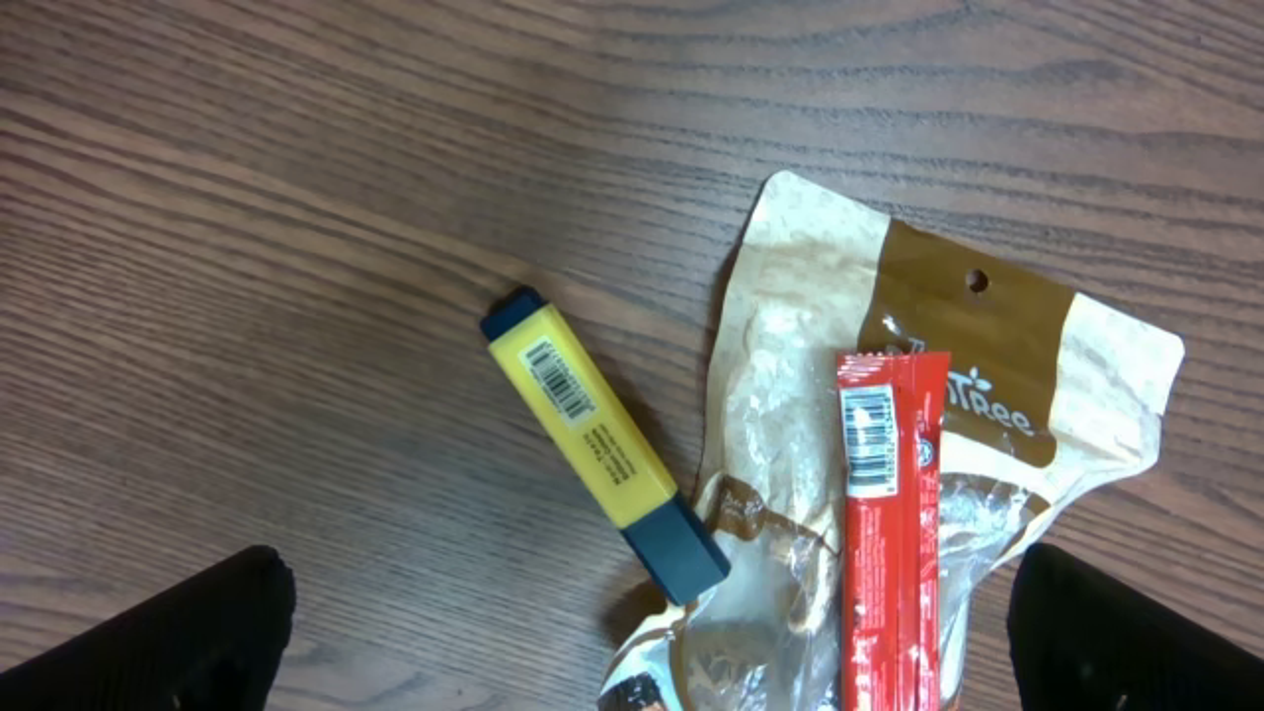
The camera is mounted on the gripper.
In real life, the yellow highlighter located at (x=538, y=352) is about 116 millimeters long.
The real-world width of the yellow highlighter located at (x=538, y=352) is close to 24 millimeters.
